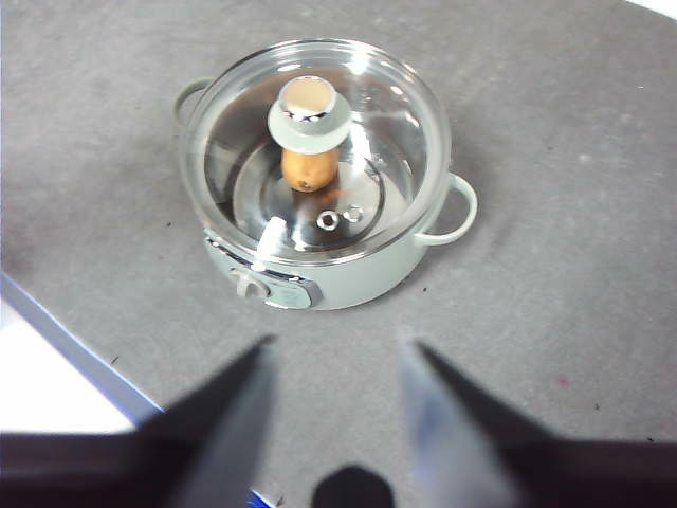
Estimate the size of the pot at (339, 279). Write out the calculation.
Real size ~ 26.0 cm
Edges: (274, 45), (370, 299)
Apparent size = sqrt((370 - 274)**2 + (299 - 45)**2) = 272 px
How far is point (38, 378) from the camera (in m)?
0.487
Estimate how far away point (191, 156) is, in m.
0.433
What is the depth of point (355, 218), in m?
0.511
